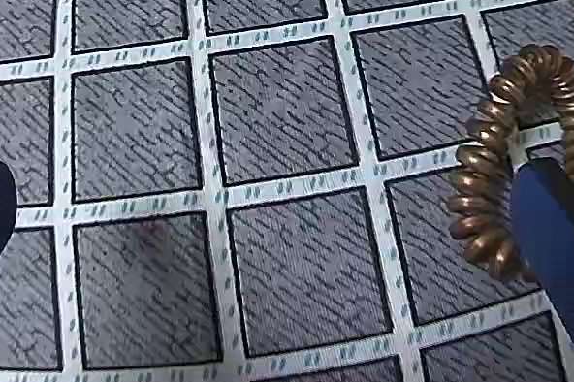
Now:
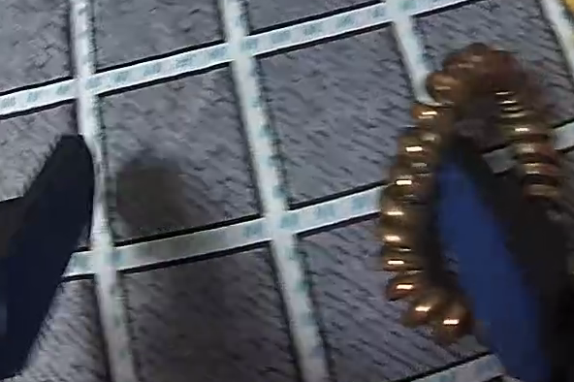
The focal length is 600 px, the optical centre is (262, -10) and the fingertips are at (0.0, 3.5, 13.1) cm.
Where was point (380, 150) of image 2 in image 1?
[454, 116]
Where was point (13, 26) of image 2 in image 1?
out of view
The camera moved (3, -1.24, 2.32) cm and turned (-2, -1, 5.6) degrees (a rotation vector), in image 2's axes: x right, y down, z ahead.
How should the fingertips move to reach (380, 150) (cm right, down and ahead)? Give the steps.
In image 1: (454, 116)
Lens distortion: too large to triangulate
Depth ≈ 12.6 cm
Right of the camera ≈ 2.6 cm
Down from the camera ≈ 3.5 cm
Offset = (right, down, depth) − fingertips = (2.6, 3.5, 12.6) − (0.0, 3.5, 13.1) = (2.6, 0.0, -0.5) cm
Would the fingertips close on that exact spot? maybe
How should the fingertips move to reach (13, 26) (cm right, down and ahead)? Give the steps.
In image 1: out of view, so can't triangulate
Depth ≈ 15.2 cm
Right of the camera ≈ -6.7 cm
Down from the camera ≈ 1.0 cm
Offset = (right, down, depth) − fingertips = (-6.7, 1.0, 15.2) − (0.0, 3.5, 13.1) = (-6.7, -2.5, 2.1) cm
Would the fingertips close on that exact spot? no
